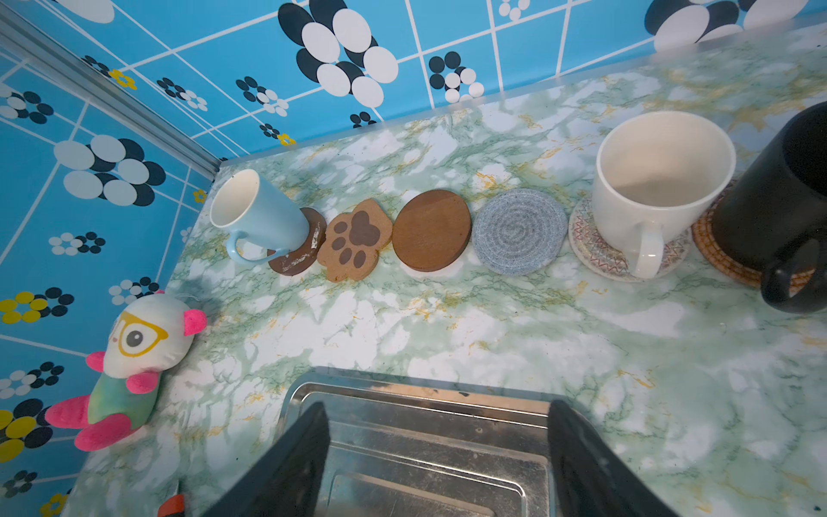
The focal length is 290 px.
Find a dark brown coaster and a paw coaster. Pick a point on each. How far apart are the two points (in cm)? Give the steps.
Dark brown coaster: at (432, 225), depth ≈ 38.2 cm
Paw coaster: at (360, 232), depth ≈ 42.9 cm
Offset across the image ≈ 10.6 cm
Depth offset = 42.9 − 38.2 = 4.7 cm
Total distance = √(offset across the image² + depth offset²) = √(10.6² + 4.7²) = 11.6 cm
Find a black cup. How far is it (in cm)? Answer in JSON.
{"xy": [771, 214], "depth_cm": 20.9}
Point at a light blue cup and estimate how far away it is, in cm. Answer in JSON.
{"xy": [259, 216], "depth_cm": 37.8}
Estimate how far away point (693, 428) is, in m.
0.230
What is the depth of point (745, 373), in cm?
23.2
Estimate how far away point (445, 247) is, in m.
0.362
